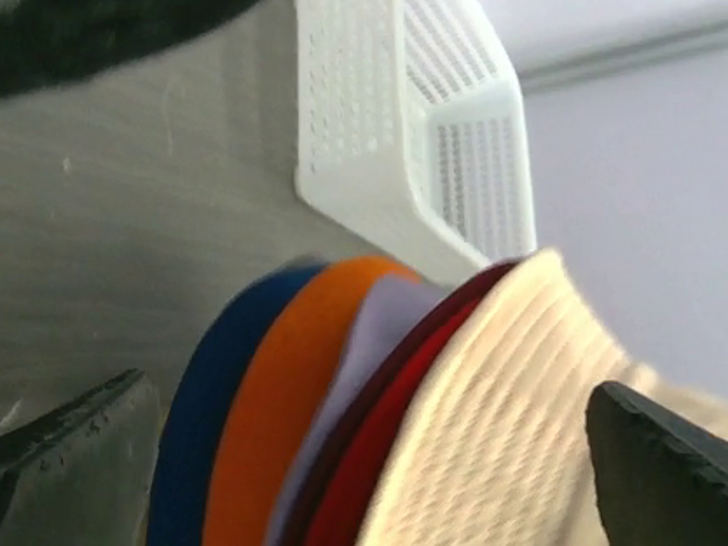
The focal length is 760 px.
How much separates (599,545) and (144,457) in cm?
14.3

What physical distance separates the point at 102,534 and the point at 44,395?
0.739 feet

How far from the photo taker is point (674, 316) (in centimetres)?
85.4

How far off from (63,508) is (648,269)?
85.3 centimetres

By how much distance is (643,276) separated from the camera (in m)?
0.872

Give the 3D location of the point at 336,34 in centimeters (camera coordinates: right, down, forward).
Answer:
(-2.0, -17.4, 55.6)

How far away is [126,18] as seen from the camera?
202 millimetres

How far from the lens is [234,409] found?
285 mm

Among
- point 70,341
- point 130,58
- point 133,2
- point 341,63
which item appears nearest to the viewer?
point 133,2

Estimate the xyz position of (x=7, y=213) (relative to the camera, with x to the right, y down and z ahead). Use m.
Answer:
(-0.149, -0.025, 0.318)

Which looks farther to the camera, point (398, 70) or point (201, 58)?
point (398, 70)

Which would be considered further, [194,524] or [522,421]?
[194,524]

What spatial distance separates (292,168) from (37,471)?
18.12 inches

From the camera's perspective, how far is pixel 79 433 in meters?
0.109

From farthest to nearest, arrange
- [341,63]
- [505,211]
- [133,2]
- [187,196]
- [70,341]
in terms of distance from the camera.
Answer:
[505,211], [341,63], [187,196], [70,341], [133,2]

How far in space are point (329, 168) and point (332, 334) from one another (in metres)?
0.273

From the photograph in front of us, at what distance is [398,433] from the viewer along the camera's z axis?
0.750ft

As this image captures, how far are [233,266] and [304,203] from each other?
4.32 inches

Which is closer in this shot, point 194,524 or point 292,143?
point 194,524

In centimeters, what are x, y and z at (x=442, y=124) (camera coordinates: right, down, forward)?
(8.6, -16.1, 82.8)

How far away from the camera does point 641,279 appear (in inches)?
34.32

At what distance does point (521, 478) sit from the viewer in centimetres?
22.6

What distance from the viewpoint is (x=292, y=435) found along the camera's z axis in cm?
26.0
